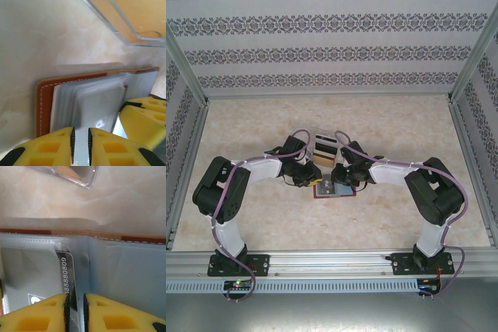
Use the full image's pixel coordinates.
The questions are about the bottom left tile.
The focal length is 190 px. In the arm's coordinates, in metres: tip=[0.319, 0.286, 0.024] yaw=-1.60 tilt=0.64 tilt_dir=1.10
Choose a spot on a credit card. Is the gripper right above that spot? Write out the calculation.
Credit card: at (64, 275)
Going straight down, the gripper lands at: (77, 302)
Offset right in the image ≈ -0.007 m
Offset up in the image ≈ 0.013 m
Image right, in the arm's axes = (cos(yaw), sin(yaw)) = (cos(-1.60), sin(-1.60)) = (-0.029, -1.000)
Image up, in the arm's axes = (-sin(yaw), cos(yaw)) = (1.000, -0.029)
Move = offset right × image right + offset up × image up = -0.007 × (-0.029, -1.000) + 0.013 × (1.000, -0.029) = (0.013, 0.007) m
Goal = tip + move = (0.319, 0.286) + (0.013, 0.007) = (0.332, 0.293) m
Distance to move = √(0.013² + 0.007²) = 0.015 m
Lined up (within 0.02 m)? 0.015 < 0.02, so yes
